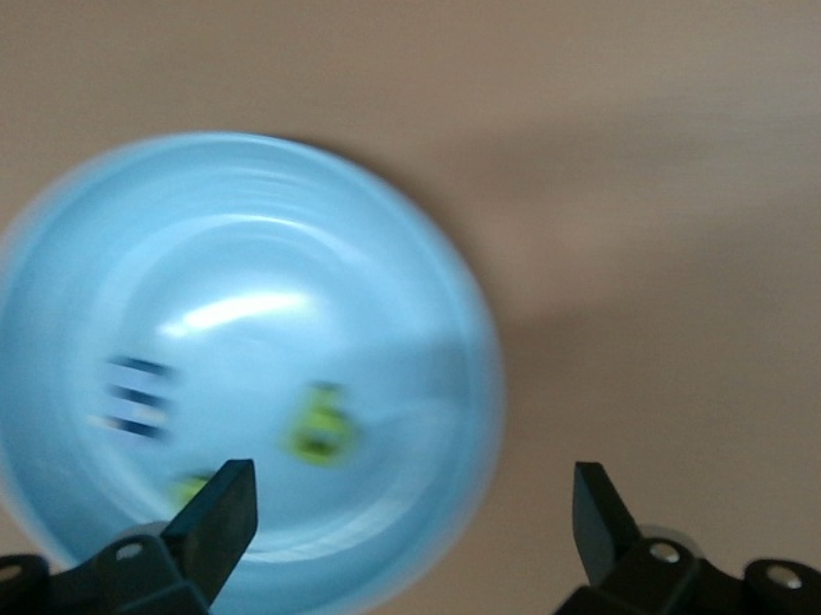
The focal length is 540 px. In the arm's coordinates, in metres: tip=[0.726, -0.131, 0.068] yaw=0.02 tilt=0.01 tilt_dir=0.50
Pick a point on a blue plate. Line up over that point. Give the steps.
Blue plate: at (219, 297)
Going straight down, the gripper lands at: (422, 425)
Gap right in the image ≈ -0.084 m
Gap up in the image ≈ 0.055 m
Image right, in the arm's axes = (cos(yaw), sin(yaw)) = (cos(0.02), sin(0.02)) = (1.000, 0.020)
Image up, in the arm's axes = (-sin(yaw), cos(yaw)) = (-0.020, 1.000)
Move = gap right × image right + gap up × image up = -0.084 × (1.000, 0.020) + 0.055 × (-0.020, 1.000) = (-0.085, 0.053) m
Target = tip + move = (0.726, -0.131) + (-0.085, 0.053) = (0.641, -0.078) m
Length of the move = √((-0.085)² + 0.053²) = 0.100 m
Already lined up (within 0.02 m)? 0.100 ≥ 0.02, so no
